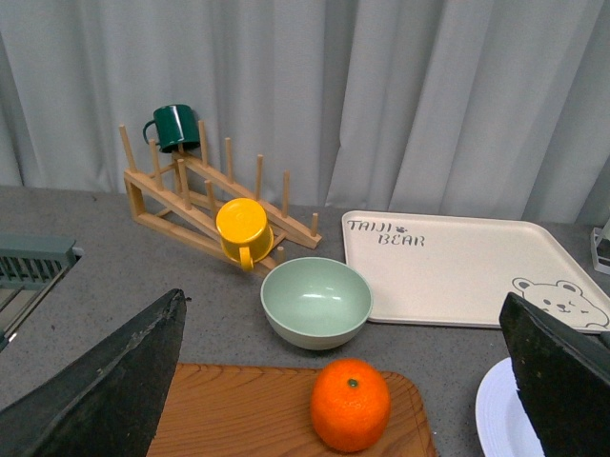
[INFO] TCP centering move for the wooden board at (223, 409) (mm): 90 left, 273 down
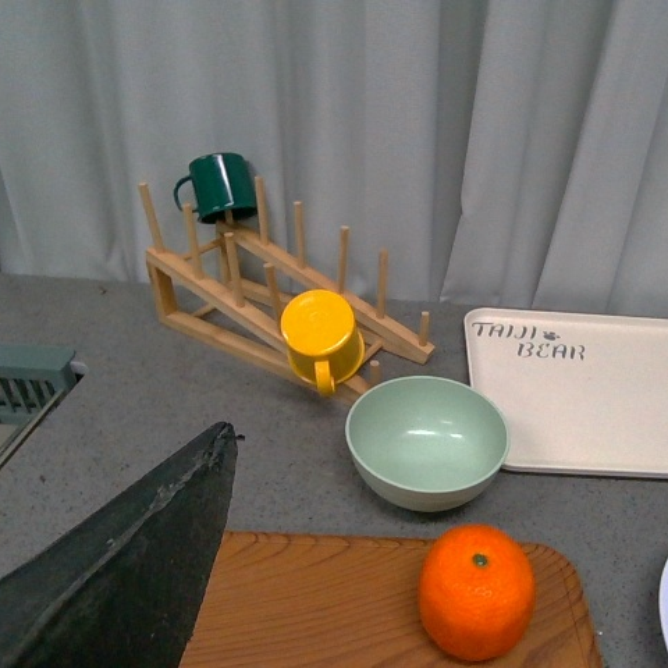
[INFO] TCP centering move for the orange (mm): 29 right, 215 down
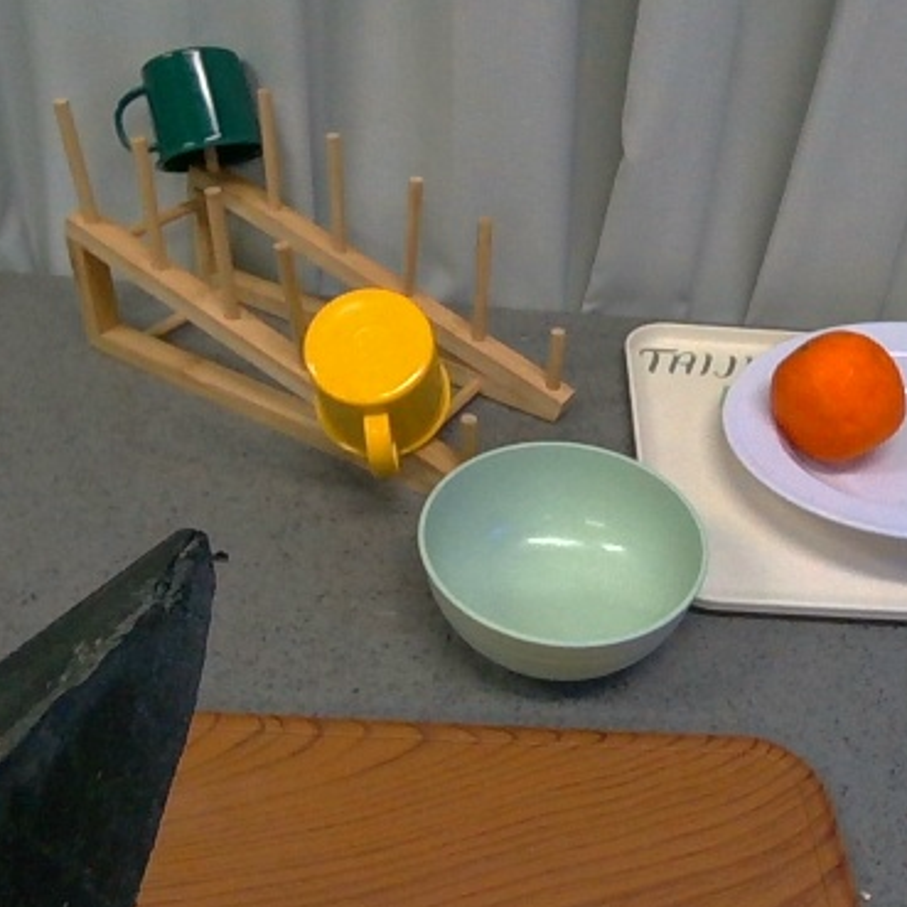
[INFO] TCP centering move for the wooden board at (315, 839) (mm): 88 left, 270 down
